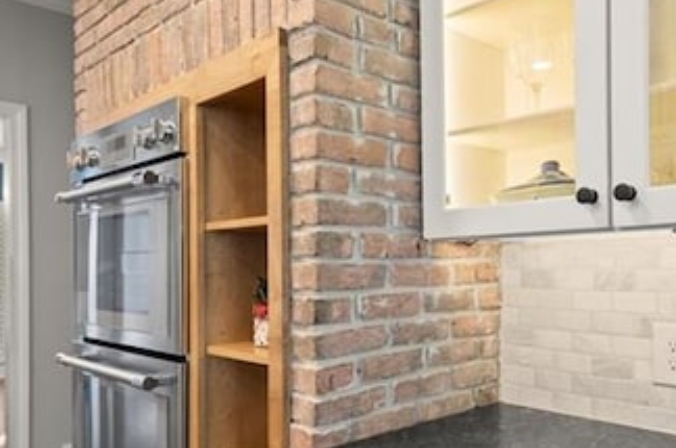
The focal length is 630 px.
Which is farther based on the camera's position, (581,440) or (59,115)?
(59,115)

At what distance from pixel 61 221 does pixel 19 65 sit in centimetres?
86

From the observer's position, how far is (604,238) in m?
1.47

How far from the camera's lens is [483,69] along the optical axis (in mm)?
1493

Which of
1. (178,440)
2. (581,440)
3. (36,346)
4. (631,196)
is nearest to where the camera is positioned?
(631,196)

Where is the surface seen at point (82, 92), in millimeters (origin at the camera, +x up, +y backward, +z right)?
(446, -2364, -879)

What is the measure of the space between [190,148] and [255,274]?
0.36 m

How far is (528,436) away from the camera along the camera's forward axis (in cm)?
134

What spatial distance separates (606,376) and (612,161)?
1.99 ft

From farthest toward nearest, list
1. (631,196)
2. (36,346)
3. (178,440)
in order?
(36,346) > (178,440) > (631,196)

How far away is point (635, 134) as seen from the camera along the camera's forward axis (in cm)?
108

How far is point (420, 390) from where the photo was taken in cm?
148

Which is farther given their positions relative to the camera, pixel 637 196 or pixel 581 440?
pixel 581 440

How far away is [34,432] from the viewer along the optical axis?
11.6 feet

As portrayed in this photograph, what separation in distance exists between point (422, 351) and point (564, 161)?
55 cm

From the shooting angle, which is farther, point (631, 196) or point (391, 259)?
point (391, 259)

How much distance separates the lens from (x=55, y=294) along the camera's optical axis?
367 cm

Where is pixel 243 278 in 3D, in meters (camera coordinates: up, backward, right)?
(-0.15, -1.70, -0.25)

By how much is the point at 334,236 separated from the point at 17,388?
288 centimetres

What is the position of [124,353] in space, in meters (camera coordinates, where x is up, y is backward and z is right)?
(-0.38, -1.88, -0.62)

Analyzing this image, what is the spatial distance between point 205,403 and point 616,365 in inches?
40.1

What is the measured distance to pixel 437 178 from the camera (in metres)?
1.46

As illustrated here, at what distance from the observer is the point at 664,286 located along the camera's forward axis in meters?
1.36
